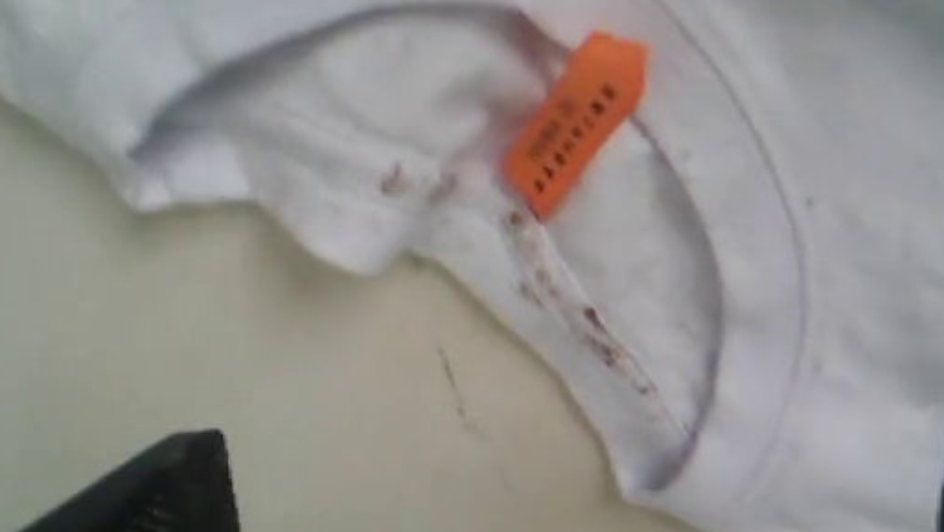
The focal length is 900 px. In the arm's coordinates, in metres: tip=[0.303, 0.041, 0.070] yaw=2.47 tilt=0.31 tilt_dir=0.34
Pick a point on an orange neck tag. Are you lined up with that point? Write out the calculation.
Orange neck tag: at (578, 122)
Where the gripper would land: (651, 159)
Offset right in the picture ≈ -0.015 m
Offset up in the picture ≈ 0.010 m
Picture right, in the arm's axes = (cos(yaw), sin(yaw)) = (cos(2.47), sin(2.47)) = (-0.783, 0.622)
Picture up, in the arm's axes = (-sin(yaw), cos(yaw)) = (-0.622, -0.783)
Move = offset right * picture right + offset up * picture up = -0.015 * (-0.783, 0.622) + 0.010 * (-0.622, -0.783) = (0.006, -0.017) m
Goal = tip + move = (0.303, 0.041) + (0.006, -0.017) = (0.309, 0.024) m
Distance to move = sqrt(0.006^2 + (-0.017)^2) = 0.018 m
Lined up (within 0.02 m)? 0.018 < 0.02, so yes
